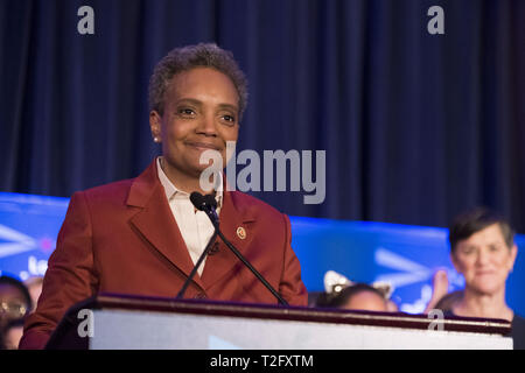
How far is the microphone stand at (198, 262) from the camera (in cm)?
512.8
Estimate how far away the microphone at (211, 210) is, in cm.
523.6
